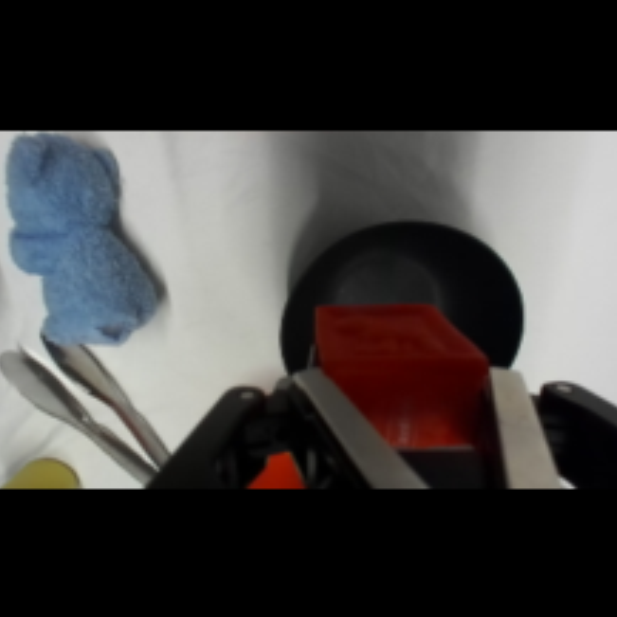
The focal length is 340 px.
Q: Tell me which of point (x=172, y=305) and the red cube at (x=399, y=365) is more distant from the lens.
A: point (x=172, y=305)
Q: Tell me how far it is between the red cube at (x=399, y=365) and the white table at (x=231, y=220). In mm, please. Leave out the unit.
A: 212
Q: The blue cloth at (x=78, y=254) from the black bowl at (x=464, y=277), distance (mm)? Leave out the unit.
A: 283
Q: Estimate the true distance between point (x=334, y=436) and point (x=140, y=169). In mm, please. Leave out the unit.
A: 266
Q: depth of the black bowl at (x=464, y=277)
In mm, please. Leave out the unit.
A: 270
Q: The white table at (x=231, y=220) — depth (mm)? Leave out the unit.
A: 278
Q: which one is more distant the blue cloth at (x=78, y=254) or point (x=334, y=436)
A: blue cloth at (x=78, y=254)
